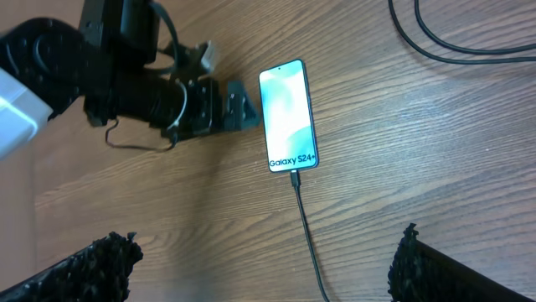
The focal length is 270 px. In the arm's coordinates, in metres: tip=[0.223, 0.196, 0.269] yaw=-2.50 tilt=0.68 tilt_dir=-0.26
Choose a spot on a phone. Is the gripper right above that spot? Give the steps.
Phone: pixel (286, 99)
Spot straight below the gripper: (365, 194)
Error right in the image ≈ -0.108 m
Error up in the image ≈ 0.134 m
Image right, in the arm's axes = (cos(yaw), sin(yaw)) = (cos(-2.50), sin(-2.50)) = (-0.801, -0.598)
Image up, in the arm's axes = (-sin(yaw), cos(yaw)) = (0.598, -0.801)
Move = error right · image right + error up · image up = -0.108 · (-0.801, -0.598) + 0.134 · (0.598, -0.801) = (0.167, -0.043) m
Goal = tip + move = (0.223, 0.196) + (0.167, -0.043) = (0.390, 0.153) m
Length of the move = √(0.167² + (-0.043)²) = 0.172 m
Lined up (within 0.02 m)? 0.172 ≥ 0.02, so no
